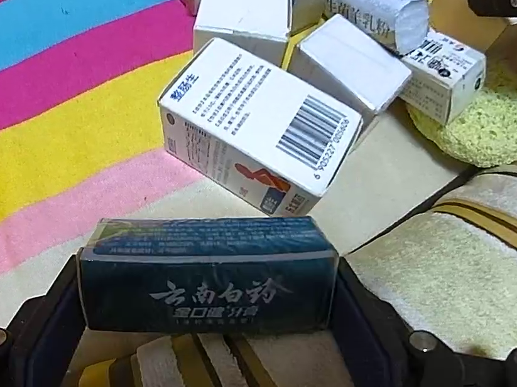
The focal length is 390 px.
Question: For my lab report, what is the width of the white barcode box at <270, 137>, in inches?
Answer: about 2.5 in

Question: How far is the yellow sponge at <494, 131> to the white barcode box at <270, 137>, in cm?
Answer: about 11.3 cm

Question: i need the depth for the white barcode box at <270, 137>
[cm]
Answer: about 12.7 cm

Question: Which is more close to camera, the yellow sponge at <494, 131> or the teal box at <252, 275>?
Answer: the teal box

